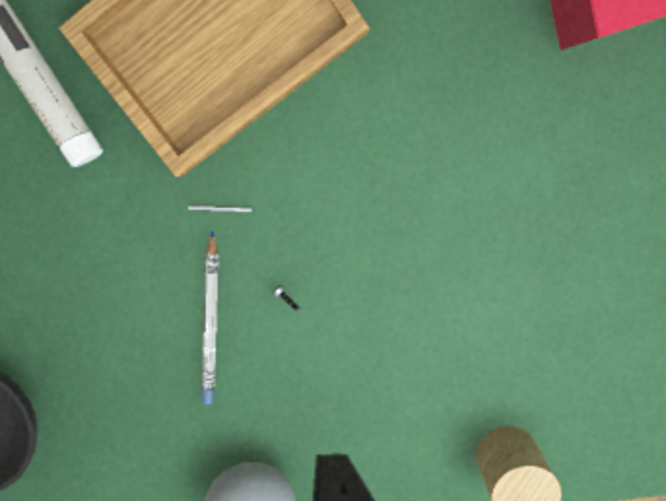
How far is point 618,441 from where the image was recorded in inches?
14.50

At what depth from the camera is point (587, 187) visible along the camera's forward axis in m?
0.34

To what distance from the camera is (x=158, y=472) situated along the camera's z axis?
1.255ft

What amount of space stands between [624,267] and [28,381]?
14.70 inches

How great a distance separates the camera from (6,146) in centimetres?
34.1

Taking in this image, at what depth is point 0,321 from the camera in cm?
36.3

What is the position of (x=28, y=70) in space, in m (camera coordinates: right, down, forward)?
(-0.156, -0.091, 0.315)

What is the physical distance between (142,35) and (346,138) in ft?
0.40

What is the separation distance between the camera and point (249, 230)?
0.35 m

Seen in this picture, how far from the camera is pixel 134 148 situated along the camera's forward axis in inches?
13.35

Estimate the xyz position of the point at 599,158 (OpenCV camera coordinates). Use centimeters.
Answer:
(15.1, -5.2, 33.2)

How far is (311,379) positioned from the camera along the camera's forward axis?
365mm

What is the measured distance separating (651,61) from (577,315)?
0.15 meters
